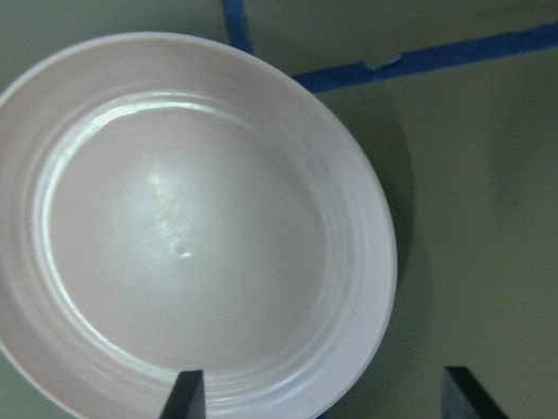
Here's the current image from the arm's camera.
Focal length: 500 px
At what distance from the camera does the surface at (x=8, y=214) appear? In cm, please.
Around 24.1cm.
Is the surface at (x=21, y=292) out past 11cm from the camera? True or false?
true
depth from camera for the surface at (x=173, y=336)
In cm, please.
I'd estimate 25.9cm.
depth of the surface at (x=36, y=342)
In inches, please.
Depth: 10.0in.
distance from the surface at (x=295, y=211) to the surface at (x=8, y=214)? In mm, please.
Straight line: 139mm.
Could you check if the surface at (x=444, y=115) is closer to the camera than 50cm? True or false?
true
